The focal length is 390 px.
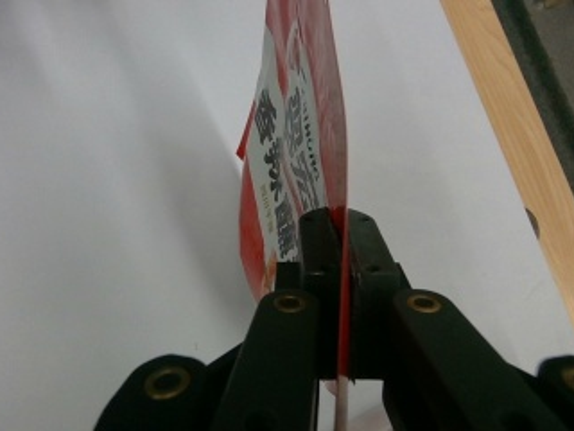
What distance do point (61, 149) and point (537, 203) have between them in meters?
0.443

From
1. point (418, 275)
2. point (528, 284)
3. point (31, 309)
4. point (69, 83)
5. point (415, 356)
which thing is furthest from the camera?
point (528, 284)

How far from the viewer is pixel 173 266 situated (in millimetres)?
292

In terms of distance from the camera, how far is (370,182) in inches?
13.34

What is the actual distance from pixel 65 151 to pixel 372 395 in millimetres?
300

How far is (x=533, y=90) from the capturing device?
119.4 centimetres

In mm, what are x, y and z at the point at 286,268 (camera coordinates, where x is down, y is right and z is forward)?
(13, 0, 93)

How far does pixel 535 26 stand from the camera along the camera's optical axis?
1240mm

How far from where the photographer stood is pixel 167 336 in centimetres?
28.3

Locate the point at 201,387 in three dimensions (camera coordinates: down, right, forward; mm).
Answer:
(25, -12, 56)

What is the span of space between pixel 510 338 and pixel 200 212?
0.296 m

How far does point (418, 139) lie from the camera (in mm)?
357

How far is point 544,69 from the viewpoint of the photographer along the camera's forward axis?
1218 millimetres

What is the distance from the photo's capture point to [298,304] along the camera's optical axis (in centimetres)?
7.4

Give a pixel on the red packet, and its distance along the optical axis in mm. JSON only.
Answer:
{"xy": [300, 144], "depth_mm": 132}

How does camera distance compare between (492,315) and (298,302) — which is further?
(492,315)

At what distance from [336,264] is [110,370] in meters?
0.250

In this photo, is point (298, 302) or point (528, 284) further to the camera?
point (528, 284)
